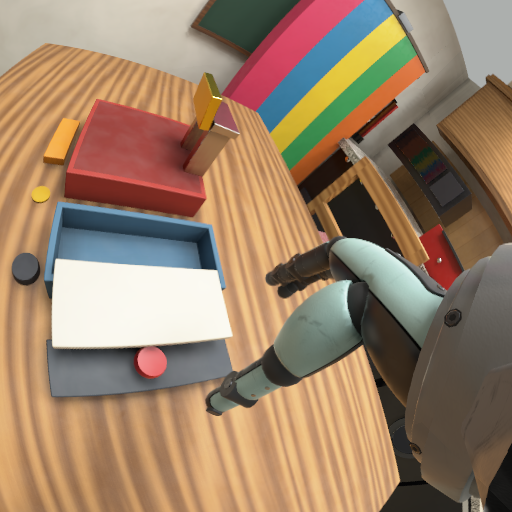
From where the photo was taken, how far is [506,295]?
0.082 feet

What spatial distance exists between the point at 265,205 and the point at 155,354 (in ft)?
1.693

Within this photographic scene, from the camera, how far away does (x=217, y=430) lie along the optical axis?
298 mm

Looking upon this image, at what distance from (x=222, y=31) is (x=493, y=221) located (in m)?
2.553

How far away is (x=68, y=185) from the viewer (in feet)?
1.000

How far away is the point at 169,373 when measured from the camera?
28.6cm

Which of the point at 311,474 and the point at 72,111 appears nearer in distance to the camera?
the point at 311,474

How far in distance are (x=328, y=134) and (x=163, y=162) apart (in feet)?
4.601

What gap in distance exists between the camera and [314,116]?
1319 millimetres

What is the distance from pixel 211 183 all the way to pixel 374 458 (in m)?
0.833

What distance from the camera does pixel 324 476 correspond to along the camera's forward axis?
1.111ft

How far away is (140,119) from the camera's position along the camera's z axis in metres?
0.446

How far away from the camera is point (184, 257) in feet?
1.349

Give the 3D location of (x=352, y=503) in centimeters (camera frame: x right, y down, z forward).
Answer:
(21.9, 56.2, 32.3)

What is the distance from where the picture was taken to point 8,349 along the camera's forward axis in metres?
0.177

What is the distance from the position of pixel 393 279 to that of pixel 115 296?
27.6 cm

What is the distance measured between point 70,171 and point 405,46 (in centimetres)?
170.5

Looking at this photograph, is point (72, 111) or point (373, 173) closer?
point (72, 111)

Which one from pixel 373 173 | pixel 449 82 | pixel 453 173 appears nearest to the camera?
pixel 373 173

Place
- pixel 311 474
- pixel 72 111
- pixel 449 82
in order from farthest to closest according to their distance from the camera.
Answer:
pixel 449 82 → pixel 72 111 → pixel 311 474

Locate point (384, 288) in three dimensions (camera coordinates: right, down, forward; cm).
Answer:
(3.8, 0.9, 6.5)

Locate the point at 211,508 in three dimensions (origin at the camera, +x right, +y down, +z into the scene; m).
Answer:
(-0.064, 0.361, 0.214)

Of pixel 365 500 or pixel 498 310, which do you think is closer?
pixel 498 310
